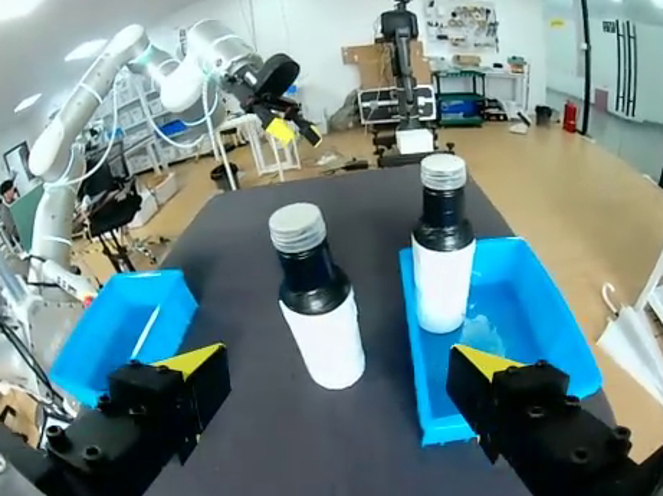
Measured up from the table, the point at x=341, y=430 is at 0 mm.
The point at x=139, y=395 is 243 mm above the table.
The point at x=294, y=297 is 135 mm above the table.
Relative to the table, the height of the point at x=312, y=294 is 138 mm.
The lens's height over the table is 299 mm.
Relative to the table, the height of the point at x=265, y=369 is 0 mm.
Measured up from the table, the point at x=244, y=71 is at 310 mm.
